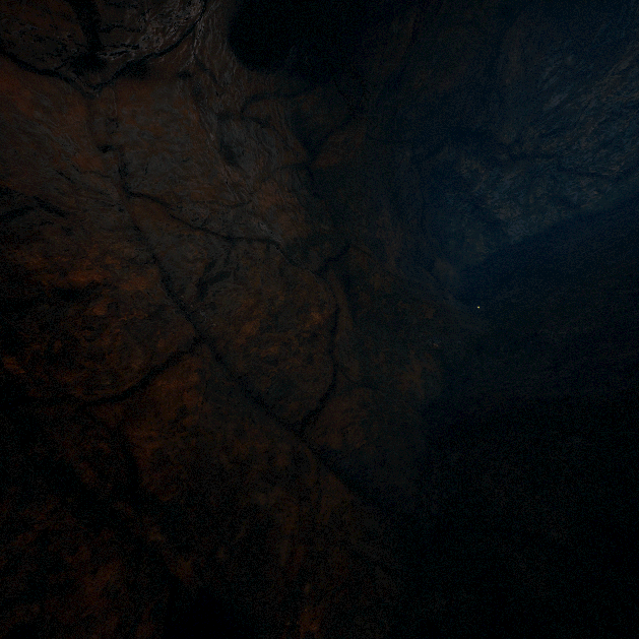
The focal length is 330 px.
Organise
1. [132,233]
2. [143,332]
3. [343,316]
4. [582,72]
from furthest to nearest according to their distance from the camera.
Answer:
1. [582,72]
2. [343,316]
3. [132,233]
4. [143,332]

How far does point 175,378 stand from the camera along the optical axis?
9.01 feet

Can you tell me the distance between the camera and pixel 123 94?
2822 mm

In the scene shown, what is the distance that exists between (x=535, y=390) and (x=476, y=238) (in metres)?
7.30

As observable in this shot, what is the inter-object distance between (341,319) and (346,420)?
1.47 m

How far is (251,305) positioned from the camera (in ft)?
11.6

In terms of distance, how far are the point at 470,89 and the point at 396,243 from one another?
3.65 m

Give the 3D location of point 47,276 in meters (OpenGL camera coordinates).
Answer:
(-2.00, 0.31, -2.40)

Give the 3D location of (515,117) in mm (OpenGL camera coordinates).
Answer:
(4593, 4734, -7584)

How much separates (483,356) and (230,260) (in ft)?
12.5

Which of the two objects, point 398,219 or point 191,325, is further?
point 398,219

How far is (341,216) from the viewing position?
5.59 metres

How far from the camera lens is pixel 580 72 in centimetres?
687

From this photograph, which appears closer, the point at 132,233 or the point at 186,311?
the point at 132,233

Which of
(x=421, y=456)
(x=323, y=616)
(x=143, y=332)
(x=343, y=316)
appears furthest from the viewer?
(x=343, y=316)

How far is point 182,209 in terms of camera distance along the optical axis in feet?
10.8

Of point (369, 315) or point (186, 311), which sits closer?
point (186, 311)

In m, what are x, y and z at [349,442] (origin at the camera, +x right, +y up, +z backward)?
(0.30, -1.21, -3.21)

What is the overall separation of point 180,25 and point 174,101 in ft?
2.00

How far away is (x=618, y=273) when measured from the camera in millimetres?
4506

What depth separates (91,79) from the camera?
2.59 metres

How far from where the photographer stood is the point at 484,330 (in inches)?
205

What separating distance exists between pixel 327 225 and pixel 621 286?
407 centimetres
